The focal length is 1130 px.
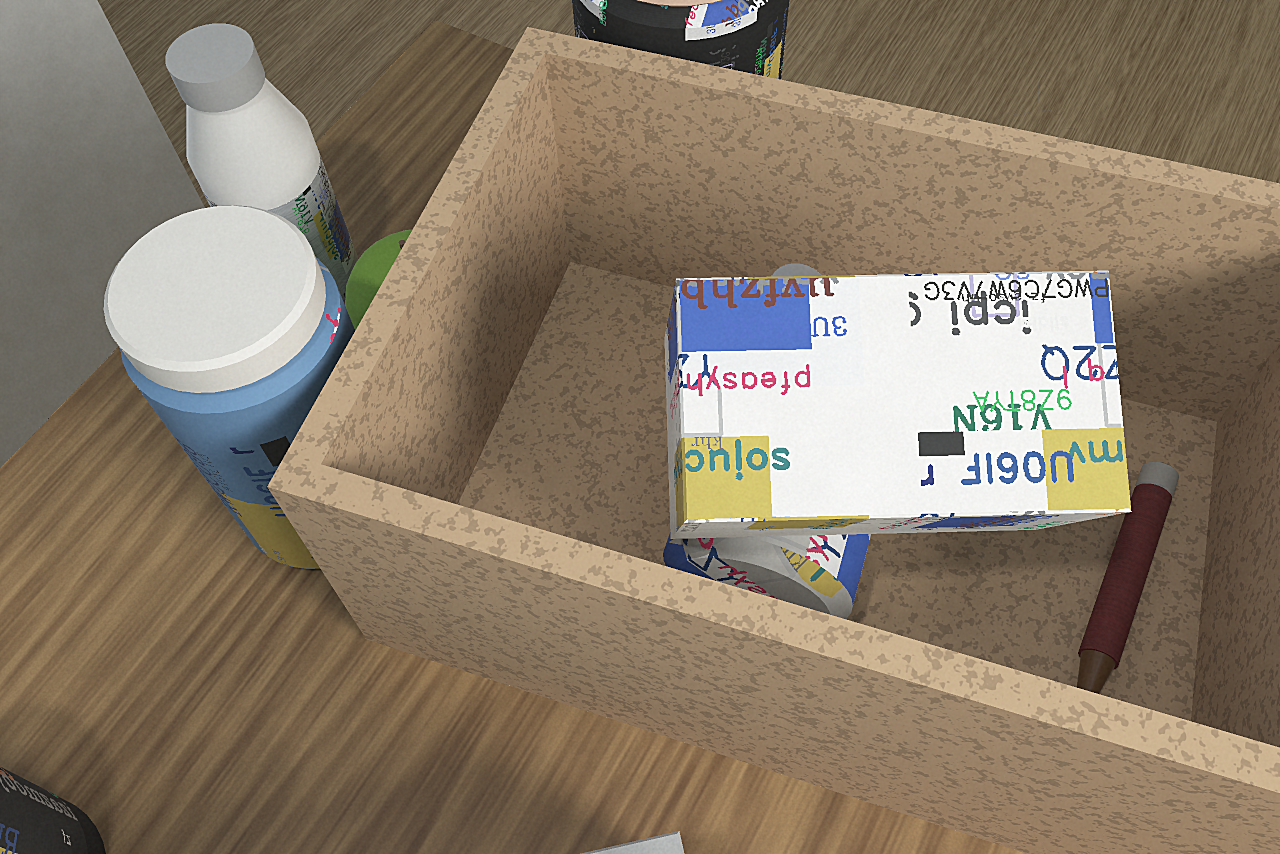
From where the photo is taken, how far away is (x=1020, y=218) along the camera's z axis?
15.73 inches

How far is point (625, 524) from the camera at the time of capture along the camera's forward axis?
0.439 m

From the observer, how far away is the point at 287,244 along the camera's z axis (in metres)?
0.340

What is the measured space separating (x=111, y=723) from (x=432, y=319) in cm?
19.0

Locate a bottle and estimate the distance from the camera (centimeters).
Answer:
(255, 141), 40.4 centimeters

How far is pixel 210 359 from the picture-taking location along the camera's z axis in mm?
319

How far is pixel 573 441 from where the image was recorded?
0.459 metres

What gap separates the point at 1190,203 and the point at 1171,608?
0.484 ft

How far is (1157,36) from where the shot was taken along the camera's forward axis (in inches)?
67.31

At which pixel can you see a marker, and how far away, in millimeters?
[1126,575], 408 millimeters

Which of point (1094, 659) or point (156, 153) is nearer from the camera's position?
point (1094, 659)

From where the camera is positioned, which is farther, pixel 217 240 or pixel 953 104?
pixel 953 104

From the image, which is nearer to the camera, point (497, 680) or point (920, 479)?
point (920, 479)

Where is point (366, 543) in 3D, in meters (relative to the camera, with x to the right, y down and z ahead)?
(-0.080, 0.034, 0.331)

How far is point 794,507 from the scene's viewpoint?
0.969 ft

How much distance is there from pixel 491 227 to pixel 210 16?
1.628 metres

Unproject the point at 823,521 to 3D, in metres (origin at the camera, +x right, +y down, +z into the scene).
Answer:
(0.049, 0.025, 0.303)

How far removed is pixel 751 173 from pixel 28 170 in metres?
0.609

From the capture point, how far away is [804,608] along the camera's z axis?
295mm
